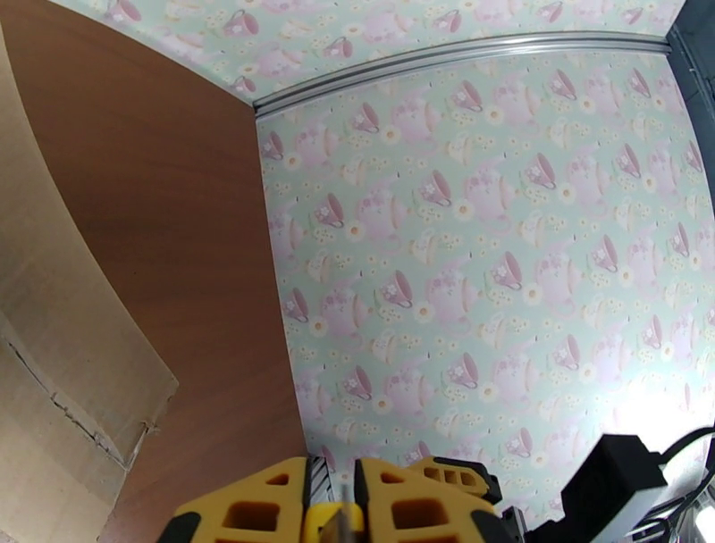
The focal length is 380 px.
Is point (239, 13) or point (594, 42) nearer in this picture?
point (239, 13)

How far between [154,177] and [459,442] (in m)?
0.660

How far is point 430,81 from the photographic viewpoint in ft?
2.043

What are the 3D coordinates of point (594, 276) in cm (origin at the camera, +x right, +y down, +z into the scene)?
(45.7, -0.9, 55.1)

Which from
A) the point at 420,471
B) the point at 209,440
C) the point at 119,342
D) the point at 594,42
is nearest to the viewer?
the point at 119,342

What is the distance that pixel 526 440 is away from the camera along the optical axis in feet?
1.943

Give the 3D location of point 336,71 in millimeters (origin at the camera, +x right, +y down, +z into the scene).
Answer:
(-4, -406, 645)

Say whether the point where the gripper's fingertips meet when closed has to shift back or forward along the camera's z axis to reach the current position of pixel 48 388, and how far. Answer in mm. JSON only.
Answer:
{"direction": "forward", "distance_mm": 22}

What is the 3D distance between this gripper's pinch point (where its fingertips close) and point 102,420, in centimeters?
11.9

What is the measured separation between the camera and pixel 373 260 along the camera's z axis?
67.9cm

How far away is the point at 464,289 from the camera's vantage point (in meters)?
0.631

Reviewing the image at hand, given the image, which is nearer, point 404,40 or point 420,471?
point 420,471

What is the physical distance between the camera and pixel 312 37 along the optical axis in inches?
20.59

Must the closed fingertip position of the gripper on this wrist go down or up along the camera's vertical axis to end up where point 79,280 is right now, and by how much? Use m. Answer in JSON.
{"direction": "up", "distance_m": 0.049}

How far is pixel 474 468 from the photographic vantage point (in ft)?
0.647

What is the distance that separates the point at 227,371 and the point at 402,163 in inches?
18.03

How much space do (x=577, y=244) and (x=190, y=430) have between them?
2.177 feet

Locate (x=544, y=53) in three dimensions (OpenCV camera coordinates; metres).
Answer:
(0.405, -0.448, 0.541)

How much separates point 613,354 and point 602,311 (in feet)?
0.283

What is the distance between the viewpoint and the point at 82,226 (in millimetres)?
296

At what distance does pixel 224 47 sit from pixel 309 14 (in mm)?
148

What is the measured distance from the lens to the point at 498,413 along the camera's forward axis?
0.611 meters

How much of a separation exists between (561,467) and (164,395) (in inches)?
28.52

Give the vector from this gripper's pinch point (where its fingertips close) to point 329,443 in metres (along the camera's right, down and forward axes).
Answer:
(-0.021, 0.276, 0.619)

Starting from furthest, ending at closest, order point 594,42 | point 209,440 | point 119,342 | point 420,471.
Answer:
point 594,42 > point 209,440 > point 420,471 > point 119,342

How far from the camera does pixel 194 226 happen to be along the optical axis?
0.464 m

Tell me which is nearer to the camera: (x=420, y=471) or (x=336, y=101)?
(x=420, y=471)
